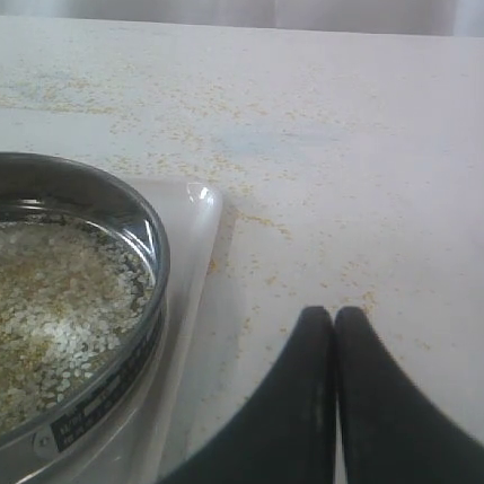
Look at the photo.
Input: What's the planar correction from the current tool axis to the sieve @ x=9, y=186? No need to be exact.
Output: 196 mm left and 40 mm down
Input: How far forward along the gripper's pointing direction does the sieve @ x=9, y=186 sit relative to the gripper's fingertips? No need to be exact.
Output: About 236 mm
